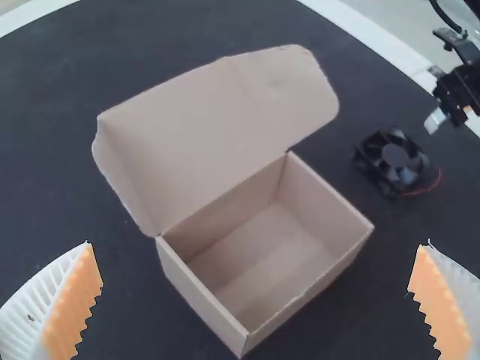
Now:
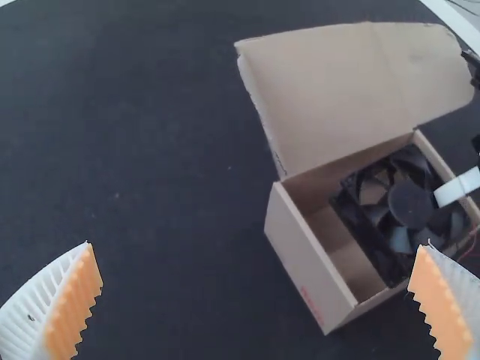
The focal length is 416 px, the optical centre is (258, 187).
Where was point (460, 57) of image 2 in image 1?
[319, 72]
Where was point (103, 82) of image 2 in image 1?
[8, 159]
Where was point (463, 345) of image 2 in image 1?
on the gripper
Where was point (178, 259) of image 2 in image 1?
[98, 314]
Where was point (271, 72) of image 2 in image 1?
[135, 136]
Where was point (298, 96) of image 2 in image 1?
[163, 152]
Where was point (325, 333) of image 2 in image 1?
[239, 357]
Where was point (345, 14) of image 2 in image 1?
[220, 36]
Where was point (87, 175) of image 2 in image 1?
[10, 252]
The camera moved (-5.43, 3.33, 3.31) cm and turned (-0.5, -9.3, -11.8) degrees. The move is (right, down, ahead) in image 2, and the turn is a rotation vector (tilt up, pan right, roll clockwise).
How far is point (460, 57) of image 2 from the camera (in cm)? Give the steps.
In image 1: (319, 72)
Lens distortion: too large to triangulate
Depth ~ 34.5 cm
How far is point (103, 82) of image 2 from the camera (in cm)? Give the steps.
In image 1: (8, 159)
Lens distortion: too large to triangulate
Depth ~ 52.7 cm
